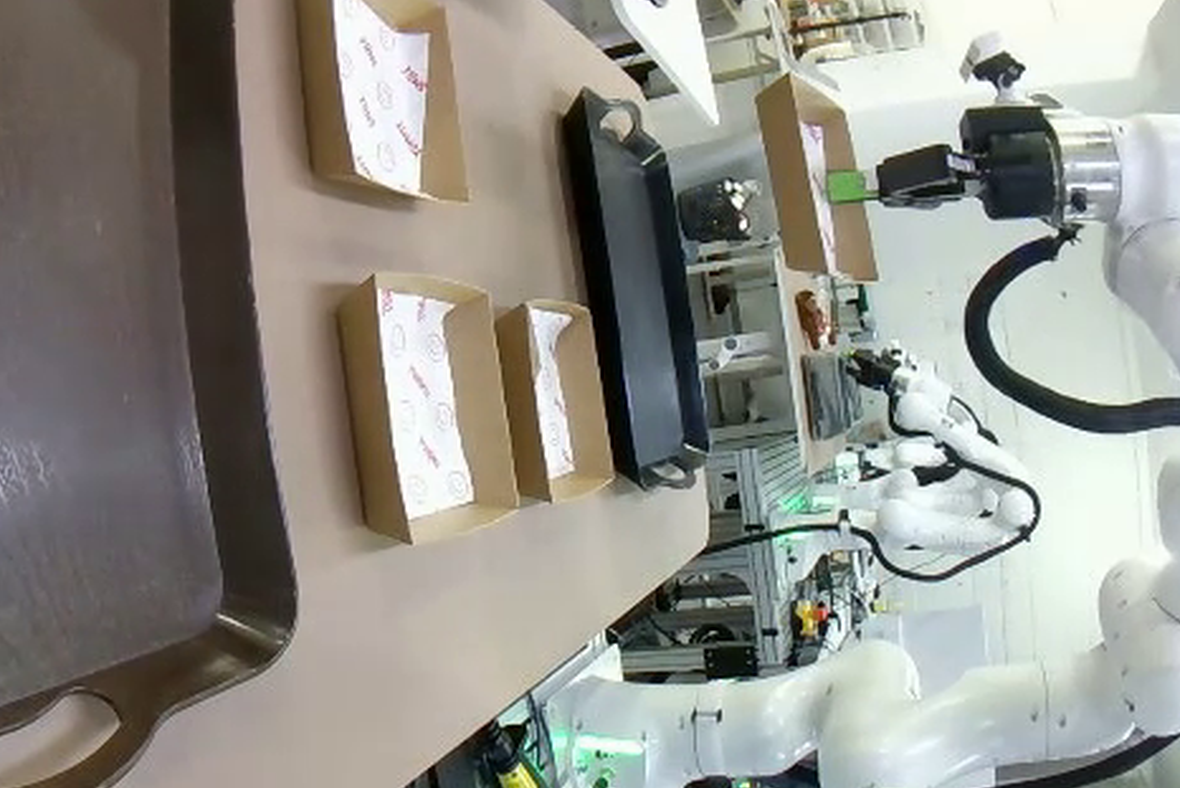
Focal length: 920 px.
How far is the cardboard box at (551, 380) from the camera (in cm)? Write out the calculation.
Real size ~ 15.6 cm
Edge pixels: (539, 299), (569, 497)
Size in the image = sqrt((569 - 539)**2 + (497 - 299)**2) = 200 px
Depth = focal length * real size / size in the image = 920 * 15.6 / 200 = 71.8 cm
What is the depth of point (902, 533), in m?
2.57
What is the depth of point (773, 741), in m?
1.01
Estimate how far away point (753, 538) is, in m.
2.54
